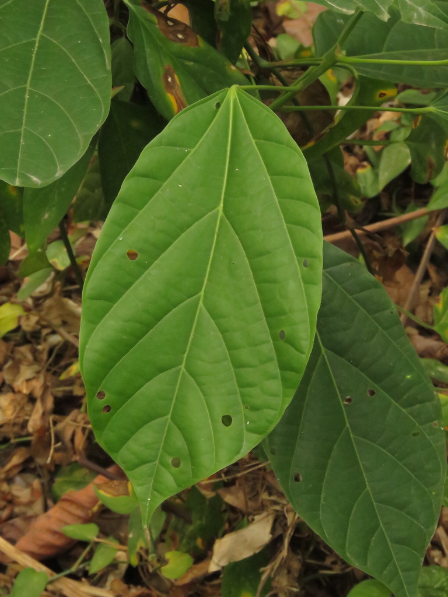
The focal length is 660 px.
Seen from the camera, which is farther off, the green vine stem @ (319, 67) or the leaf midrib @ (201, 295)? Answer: the green vine stem
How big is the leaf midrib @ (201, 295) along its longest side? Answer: 14.6 centimetres
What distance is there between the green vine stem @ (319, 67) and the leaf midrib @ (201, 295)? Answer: 10.2 centimetres
